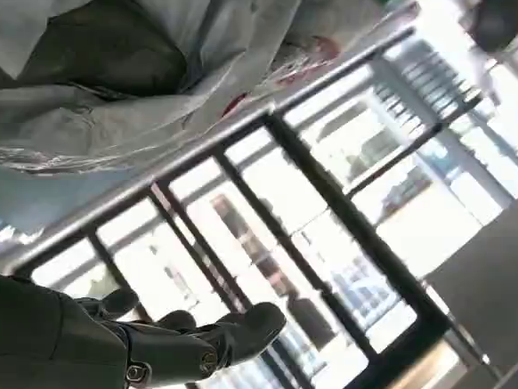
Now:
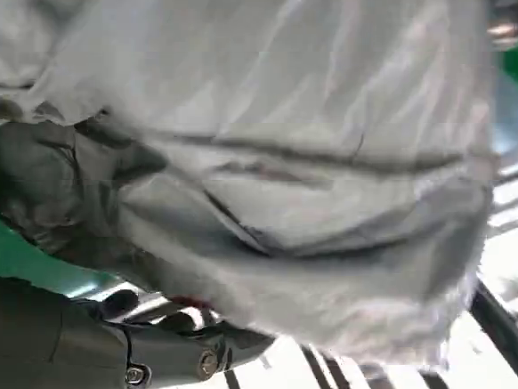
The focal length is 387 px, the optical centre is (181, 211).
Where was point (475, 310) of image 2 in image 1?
[329, 191]
